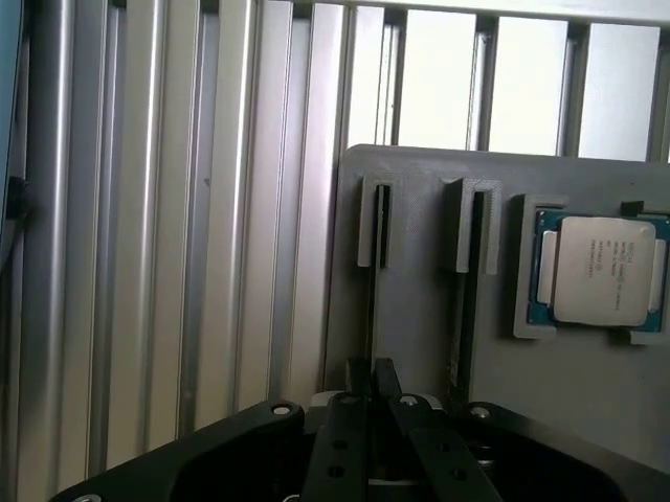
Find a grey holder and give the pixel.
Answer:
(419, 315)

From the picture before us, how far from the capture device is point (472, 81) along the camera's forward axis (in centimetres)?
17.9

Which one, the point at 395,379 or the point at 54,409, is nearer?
the point at 395,379

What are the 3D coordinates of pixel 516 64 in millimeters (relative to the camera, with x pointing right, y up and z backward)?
(80, 84, -178)

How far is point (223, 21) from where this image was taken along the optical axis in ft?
0.58

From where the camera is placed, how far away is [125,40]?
182mm

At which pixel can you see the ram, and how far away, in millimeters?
(374,298), 157 millimeters

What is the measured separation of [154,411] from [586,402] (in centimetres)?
18.9

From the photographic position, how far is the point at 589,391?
0.17 m

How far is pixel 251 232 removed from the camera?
182 millimetres

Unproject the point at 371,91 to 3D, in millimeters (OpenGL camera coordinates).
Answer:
(16, 72, -179)

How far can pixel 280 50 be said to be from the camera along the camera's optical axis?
7.05 inches

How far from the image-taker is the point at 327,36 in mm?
178

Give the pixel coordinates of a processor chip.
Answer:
[602,267]

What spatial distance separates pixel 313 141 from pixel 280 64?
3.7 centimetres

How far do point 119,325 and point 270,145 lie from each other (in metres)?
0.10

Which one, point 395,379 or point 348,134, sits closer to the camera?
point 395,379

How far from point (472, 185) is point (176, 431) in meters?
0.16

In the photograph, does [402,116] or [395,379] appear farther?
[402,116]

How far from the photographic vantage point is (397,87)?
18.0 centimetres
